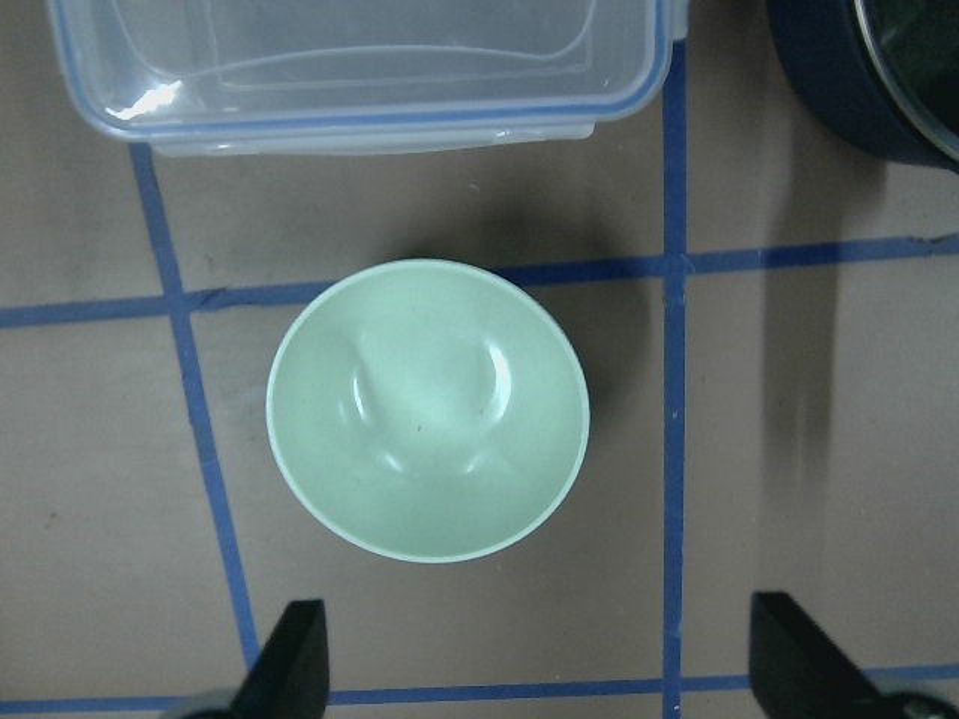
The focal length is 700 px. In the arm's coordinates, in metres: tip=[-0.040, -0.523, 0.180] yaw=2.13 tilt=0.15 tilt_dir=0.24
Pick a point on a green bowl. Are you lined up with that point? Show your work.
Green bowl: at (429, 406)
Spot straight below the gripper: (525, 392)
Error right in the image ~ -0.046 m
Error up in the image ~ -0.011 m
Image right, in the arm's axes = (cos(yaw), sin(yaw)) = (cos(2.13), sin(2.13)) = (-0.531, 0.848)
Image up, in the arm's axes = (-sin(yaw), cos(yaw)) = (-0.848, -0.531)
Move = error right * image right + error up * image up = -0.046 * (-0.531, 0.848) + (-0.011) * (-0.848, -0.531) = (0.034, -0.033) m
New position = tip + move = (-0.040, -0.523) + (0.034, -0.033) = (-0.006, -0.556) m
Length of the move = sqrt(0.034**2 + (-0.033)**2) = 0.047 m
Lined up (within 0.02 m)? 0.047 >= 0.02, so no
